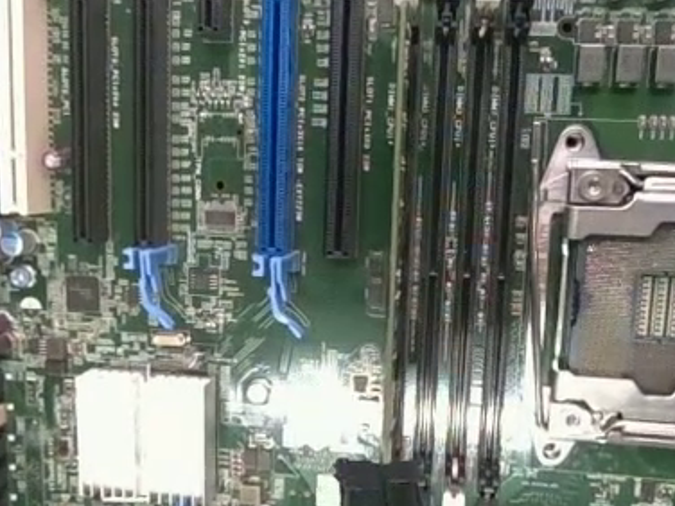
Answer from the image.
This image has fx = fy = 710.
<question>Please report how much more distance separates the camera from the spot at pixel <17, 264> than from the spot at pixel <469, 31>. Use a full sentence.</question>
<answer>The spot at pixel <17, 264> is farther from the camera than the spot at pixel <469, 31> by 4 cm.</answer>
<question>the depth at the spot at pixel <334, 259>? Use a full sentence.</question>
<answer>The spot at pixel <334, 259> appears at a camera distance of 22 cm.</answer>
<question>What's the range from the camera to the spot at pixel <537, 316>? Use a full sentence.</question>
<answer>The spot at pixel <537, 316> sits 21 cm from the camera.</answer>
<question>Distance of the spot at pixel <469, 31> relative to the spot at pixel <17, 264>? Use a full sentence.</question>
<answer>The spot at pixel <17, 264> and the spot at pixel <469, 31> sit about 17 cm from each other.</answer>
<question>Tell me the distance between the camera and the spot at pixel <38, 176>. Use a full sentence.</question>
<answer>Relative to the camera, the spot at pixel <38, 176> sits at a depth of 23 cm.</answer>
<question>Say the depth of the spot at pixel <654, 487>. Use a full sentence.</question>
<answer>The spot at pixel <654, 487> appears at a camera distance of 22 cm.</answer>
<question>Where along the depth axis is the spot at pixel <453, 259>, counting from the camera? Use a full sentence.</question>
<answer>From where the picture was taken, the spot at pixel <453, 259> is about 22 cm away.</answer>
